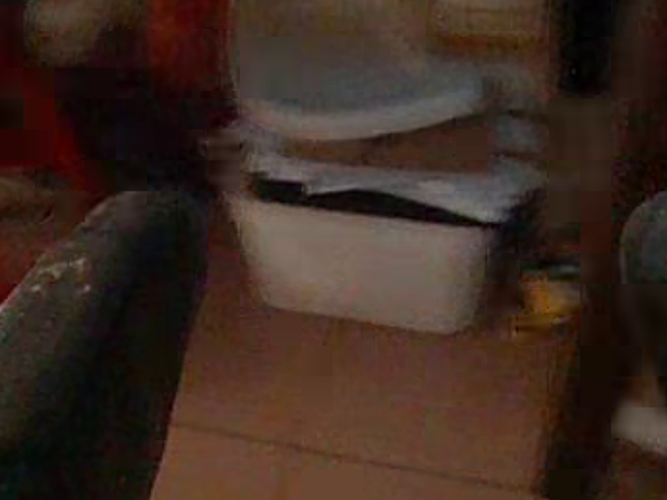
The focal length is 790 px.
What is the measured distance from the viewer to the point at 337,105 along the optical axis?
2.945 feet

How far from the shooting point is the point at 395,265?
1030 millimetres

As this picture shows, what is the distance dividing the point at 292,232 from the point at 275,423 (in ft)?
0.812

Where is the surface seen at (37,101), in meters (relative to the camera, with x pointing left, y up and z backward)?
(0.385, 0.195, -1.028)

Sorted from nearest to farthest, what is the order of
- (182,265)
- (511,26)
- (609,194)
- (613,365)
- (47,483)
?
1. (47,483)
2. (182,265)
3. (609,194)
4. (613,365)
5. (511,26)

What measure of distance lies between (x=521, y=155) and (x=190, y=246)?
0.854m

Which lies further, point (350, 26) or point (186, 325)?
point (350, 26)

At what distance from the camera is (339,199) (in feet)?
3.233

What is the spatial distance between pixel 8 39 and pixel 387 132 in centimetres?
47.1

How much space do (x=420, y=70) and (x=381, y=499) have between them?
493 mm

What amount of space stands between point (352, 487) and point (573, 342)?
29.5cm

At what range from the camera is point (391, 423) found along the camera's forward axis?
936 mm

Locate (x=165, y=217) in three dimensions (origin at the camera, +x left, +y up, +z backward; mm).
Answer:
(19, 4, -89)

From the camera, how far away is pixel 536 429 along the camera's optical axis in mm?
921

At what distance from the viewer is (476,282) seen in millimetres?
1008

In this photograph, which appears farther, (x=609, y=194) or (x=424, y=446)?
(x=424, y=446)

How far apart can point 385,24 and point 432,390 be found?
0.465 meters

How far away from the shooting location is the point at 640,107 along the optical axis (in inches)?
20.75

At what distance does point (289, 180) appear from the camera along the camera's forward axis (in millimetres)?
975

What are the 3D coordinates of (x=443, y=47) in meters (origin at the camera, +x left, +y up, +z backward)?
(-0.137, 0.252, -0.954)

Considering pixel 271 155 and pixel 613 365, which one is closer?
pixel 613 365

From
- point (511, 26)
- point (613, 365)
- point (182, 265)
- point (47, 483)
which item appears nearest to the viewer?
point (47, 483)

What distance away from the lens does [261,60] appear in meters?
0.952
